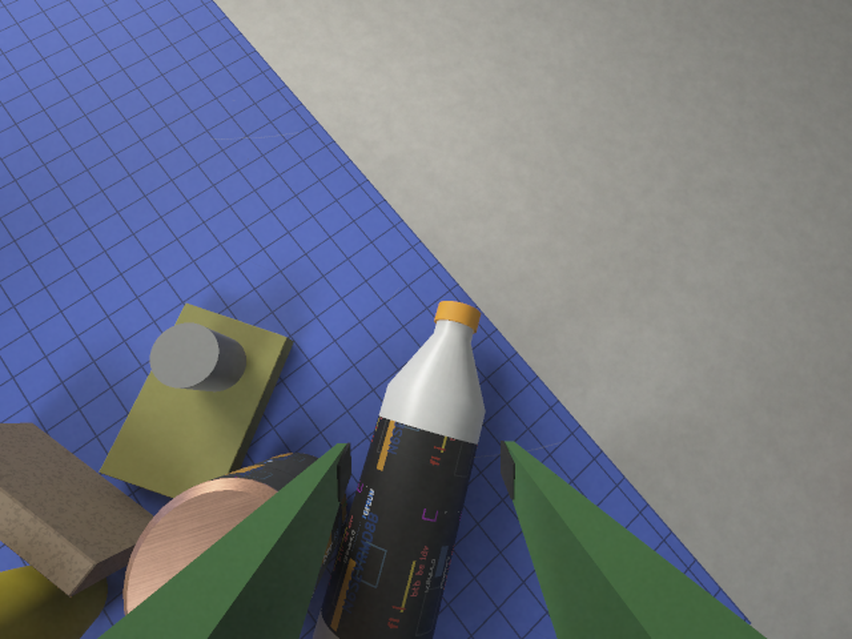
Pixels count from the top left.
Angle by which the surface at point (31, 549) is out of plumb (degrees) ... 90°
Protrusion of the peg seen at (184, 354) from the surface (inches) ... 1.6 inches
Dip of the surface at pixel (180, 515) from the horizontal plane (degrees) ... 0°
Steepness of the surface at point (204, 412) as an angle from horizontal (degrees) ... 0°
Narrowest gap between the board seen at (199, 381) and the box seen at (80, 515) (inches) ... 0.3 inches
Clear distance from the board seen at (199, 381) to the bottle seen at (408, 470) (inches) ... 3.1 inches
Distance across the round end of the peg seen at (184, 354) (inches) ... 1.5 inches
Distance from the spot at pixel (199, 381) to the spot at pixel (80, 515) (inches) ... 3.8 inches
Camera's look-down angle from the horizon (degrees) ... 76°
